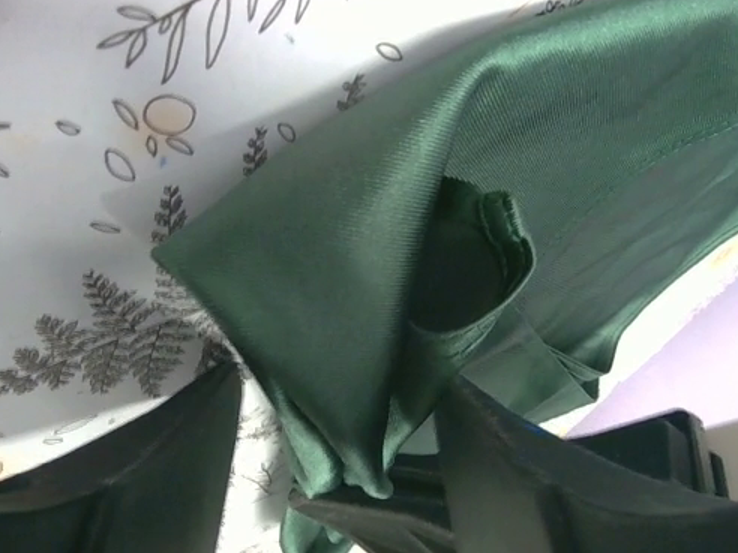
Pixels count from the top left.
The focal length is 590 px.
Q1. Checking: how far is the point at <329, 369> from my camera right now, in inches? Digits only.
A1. 5.0

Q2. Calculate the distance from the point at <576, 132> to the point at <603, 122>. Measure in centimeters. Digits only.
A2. 0.9

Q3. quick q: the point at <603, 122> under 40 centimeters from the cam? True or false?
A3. true

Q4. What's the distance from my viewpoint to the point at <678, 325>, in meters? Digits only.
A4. 0.494

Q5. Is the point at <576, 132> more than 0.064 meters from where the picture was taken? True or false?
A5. true

